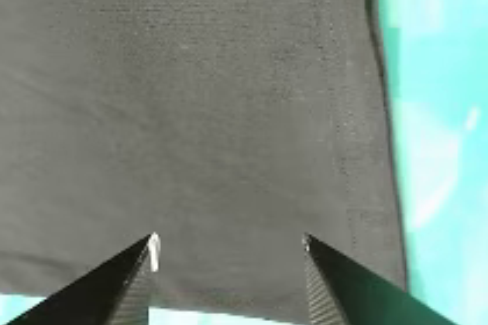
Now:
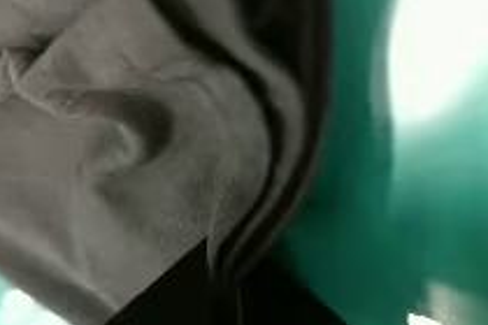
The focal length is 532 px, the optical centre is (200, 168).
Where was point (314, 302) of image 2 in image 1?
on the gripper
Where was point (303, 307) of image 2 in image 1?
on the gripper
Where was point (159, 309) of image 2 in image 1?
on the gripper
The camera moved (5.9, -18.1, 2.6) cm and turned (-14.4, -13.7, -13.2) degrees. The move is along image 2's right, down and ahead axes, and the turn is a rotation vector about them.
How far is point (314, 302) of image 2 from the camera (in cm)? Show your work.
Match in image 1: it moves with the camera, so can't triangulate
Estimated depth ≈ 11.9 cm
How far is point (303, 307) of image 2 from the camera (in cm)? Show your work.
Match in image 1: it moves with the camera, so can't triangulate
Estimated depth ≈ 11.6 cm
